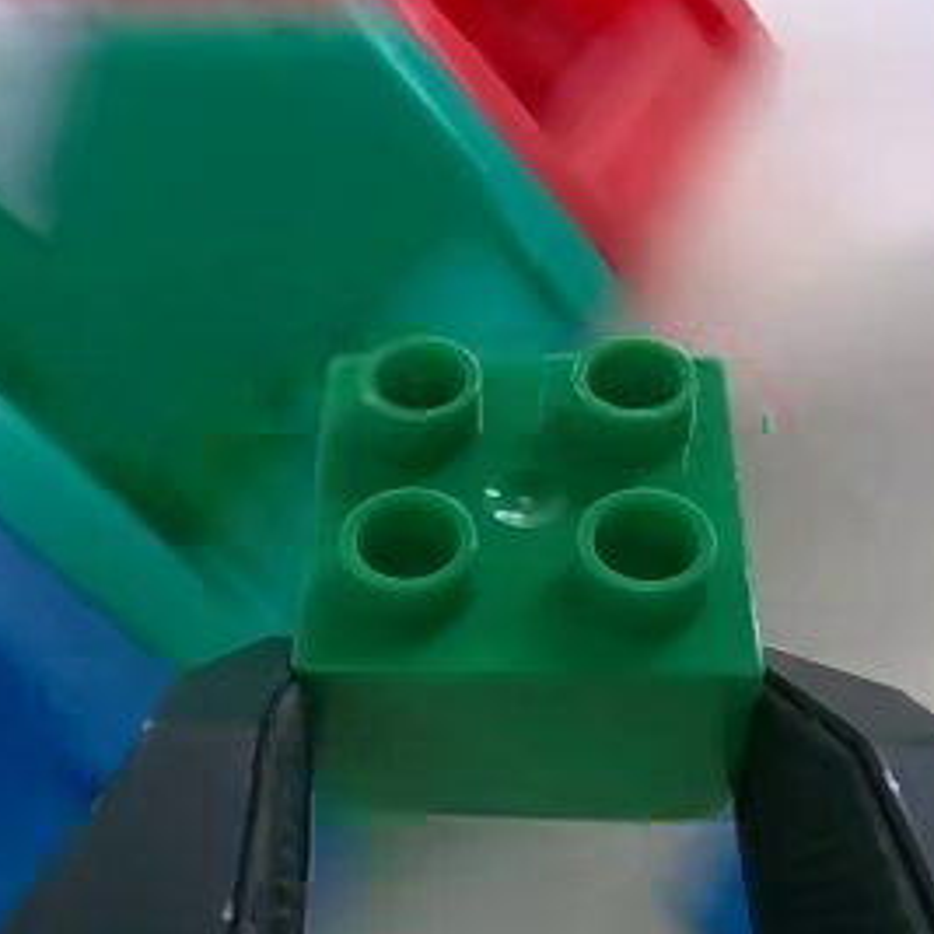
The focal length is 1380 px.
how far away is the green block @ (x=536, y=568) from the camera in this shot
Approximately 101 millimeters.
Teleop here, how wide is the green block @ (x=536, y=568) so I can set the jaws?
Best guess: 32 millimeters.
